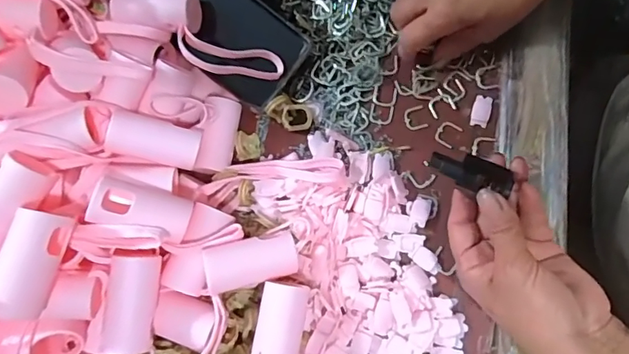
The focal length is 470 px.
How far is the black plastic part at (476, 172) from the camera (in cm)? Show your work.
Opposite edges: (429, 159), (513, 188)
Actual size ≈ 5.7 cm
Size in the image = √((513 − 429)² + (188 − 159)²) = 89 px
Depth = focal length × actual size / size in the image = 470 × 5.7 / 89 = 30.1 cm
